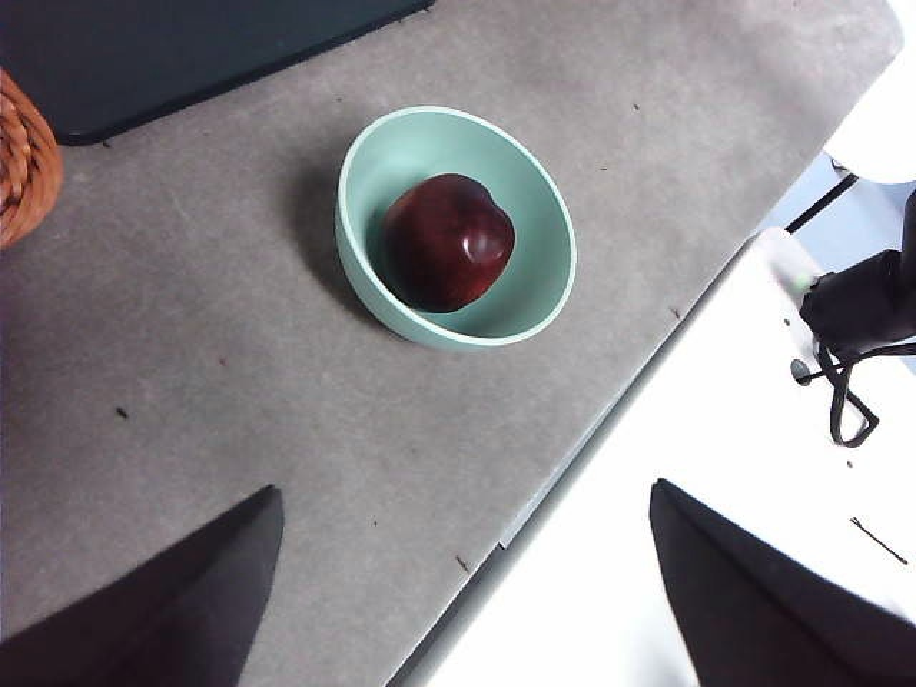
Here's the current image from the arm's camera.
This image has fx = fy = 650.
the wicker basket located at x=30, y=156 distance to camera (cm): 21.4
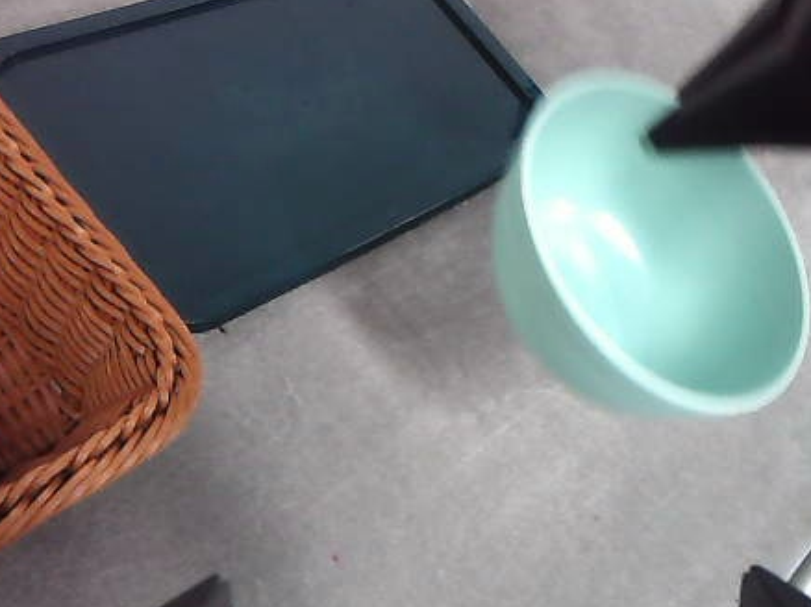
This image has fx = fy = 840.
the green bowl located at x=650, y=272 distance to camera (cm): 37.0
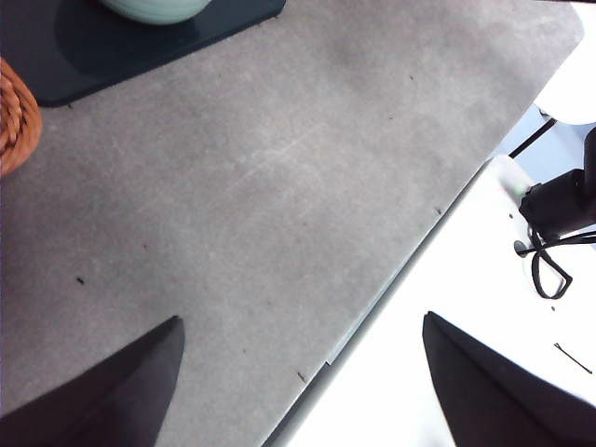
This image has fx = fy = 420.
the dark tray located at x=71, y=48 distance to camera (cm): 30.3
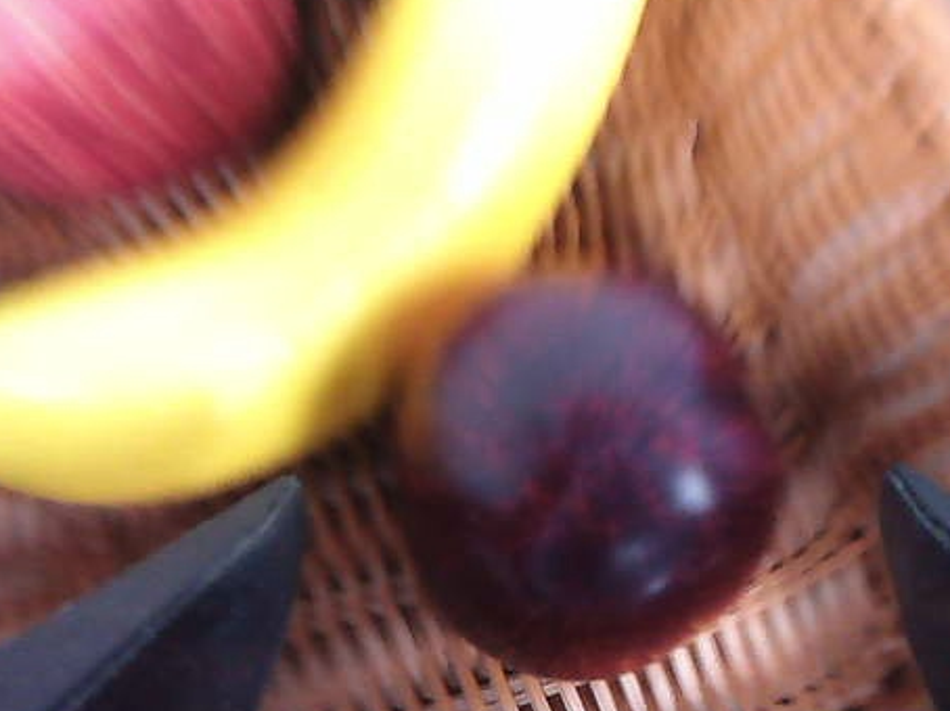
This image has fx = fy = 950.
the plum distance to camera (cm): 12.1
